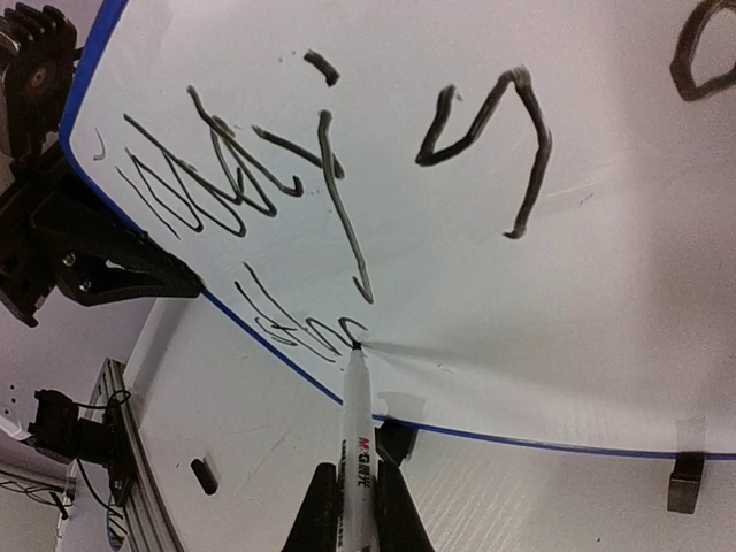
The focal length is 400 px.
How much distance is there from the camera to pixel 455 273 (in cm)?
9.1

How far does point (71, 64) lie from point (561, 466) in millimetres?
270

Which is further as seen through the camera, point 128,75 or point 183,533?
point 183,533

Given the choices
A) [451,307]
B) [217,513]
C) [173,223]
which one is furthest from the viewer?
[217,513]

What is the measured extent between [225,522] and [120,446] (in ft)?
0.917

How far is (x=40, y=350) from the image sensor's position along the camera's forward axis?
1.765 ft

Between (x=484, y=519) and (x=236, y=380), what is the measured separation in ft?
0.880

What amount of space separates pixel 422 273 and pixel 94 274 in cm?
16.3

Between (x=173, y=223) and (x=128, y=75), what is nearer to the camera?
(x=128, y=75)

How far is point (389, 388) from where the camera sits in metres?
0.172

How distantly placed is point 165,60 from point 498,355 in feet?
0.387

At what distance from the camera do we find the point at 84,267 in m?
0.160

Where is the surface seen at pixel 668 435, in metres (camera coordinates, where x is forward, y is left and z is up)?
(0.106, -0.113, -0.057)

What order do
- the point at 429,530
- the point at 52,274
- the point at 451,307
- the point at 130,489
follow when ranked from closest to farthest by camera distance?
the point at 429,530, the point at 451,307, the point at 52,274, the point at 130,489

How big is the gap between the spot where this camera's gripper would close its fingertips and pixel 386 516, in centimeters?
2.1

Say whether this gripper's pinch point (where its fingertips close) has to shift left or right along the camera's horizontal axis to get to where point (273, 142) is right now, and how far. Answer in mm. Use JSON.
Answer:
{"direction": "left", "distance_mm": 20}

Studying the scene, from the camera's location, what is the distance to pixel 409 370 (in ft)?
0.483

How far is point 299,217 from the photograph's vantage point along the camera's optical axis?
9.7cm

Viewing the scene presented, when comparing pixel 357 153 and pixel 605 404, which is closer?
pixel 357 153

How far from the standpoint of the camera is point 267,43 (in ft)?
0.191

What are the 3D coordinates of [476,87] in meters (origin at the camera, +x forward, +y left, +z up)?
(0.051, -0.017, 0.028)

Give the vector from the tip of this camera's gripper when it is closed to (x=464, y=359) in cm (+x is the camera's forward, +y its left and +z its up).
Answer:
(3.0, -3.2, 2.5)

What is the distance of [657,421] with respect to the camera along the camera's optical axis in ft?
0.337

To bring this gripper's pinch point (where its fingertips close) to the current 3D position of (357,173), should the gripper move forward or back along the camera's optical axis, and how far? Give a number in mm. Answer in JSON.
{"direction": "back", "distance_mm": 17}

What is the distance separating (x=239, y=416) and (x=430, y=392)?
24.0cm

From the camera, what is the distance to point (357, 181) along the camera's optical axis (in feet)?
0.257

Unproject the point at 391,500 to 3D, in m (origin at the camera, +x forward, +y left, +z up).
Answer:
(0.079, -0.007, -0.049)
